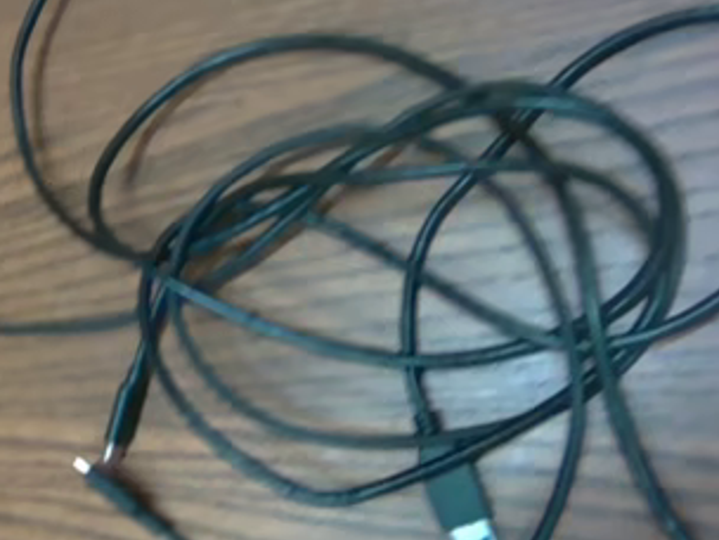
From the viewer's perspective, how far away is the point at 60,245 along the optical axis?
30.0cm

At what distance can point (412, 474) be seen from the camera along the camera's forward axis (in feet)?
0.796

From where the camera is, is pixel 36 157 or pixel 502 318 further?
pixel 36 157

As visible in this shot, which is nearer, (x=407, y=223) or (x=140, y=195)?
(x=407, y=223)

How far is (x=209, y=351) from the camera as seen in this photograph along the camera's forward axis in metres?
0.274

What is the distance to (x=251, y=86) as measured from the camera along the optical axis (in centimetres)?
28.7

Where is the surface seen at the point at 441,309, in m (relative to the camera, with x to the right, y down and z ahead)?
(0.025, 0.013, 0.254)

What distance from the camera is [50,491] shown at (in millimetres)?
282

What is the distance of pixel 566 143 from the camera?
25.3 centimetres

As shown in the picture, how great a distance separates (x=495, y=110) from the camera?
0.253m

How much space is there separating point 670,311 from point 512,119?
74 mm

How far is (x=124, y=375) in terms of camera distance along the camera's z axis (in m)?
0.281

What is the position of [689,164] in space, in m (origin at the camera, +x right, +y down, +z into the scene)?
(0.094, -0.030, 0.243)

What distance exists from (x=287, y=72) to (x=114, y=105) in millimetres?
75

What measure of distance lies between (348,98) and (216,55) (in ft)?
0.187

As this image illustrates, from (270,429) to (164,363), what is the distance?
49 millimetres

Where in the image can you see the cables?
(424, 259)
